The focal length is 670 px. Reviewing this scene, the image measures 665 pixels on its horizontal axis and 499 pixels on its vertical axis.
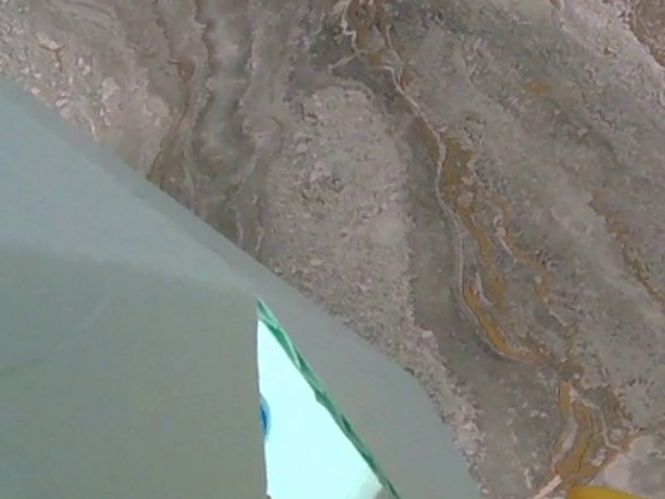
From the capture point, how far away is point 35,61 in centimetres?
30.7

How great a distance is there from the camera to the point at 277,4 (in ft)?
0.923

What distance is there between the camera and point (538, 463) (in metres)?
0.190

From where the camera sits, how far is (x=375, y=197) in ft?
0.778

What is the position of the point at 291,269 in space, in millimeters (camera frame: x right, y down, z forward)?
(-14, 7, 236)

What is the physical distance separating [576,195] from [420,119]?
0.207 ft

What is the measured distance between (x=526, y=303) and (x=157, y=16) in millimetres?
199

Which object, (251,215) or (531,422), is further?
(251,215)

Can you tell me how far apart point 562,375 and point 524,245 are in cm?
4.4

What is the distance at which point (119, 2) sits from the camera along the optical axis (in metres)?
0.306

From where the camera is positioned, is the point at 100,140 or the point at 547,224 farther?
the point at 100,140

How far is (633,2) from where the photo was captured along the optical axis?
0.773ft

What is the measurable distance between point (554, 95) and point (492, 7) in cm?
4.6

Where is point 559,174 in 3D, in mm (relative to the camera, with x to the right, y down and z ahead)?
(77, -25, 220)

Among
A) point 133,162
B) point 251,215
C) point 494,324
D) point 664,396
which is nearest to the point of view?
point 664,396

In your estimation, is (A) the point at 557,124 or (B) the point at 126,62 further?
(B) the point at 126,62

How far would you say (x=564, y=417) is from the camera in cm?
19.3

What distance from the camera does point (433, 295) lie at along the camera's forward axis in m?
0.218

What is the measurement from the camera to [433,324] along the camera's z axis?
8.44 inches

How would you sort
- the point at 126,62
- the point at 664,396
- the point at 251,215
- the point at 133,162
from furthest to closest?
the point at 126,62, the point at 133,162, the point at 251,215, the point at 664,396

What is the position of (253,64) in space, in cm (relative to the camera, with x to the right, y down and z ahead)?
(-3.1, -7.3, 27.3)

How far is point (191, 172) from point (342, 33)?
3.14 inches

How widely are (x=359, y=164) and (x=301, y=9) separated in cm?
7.7
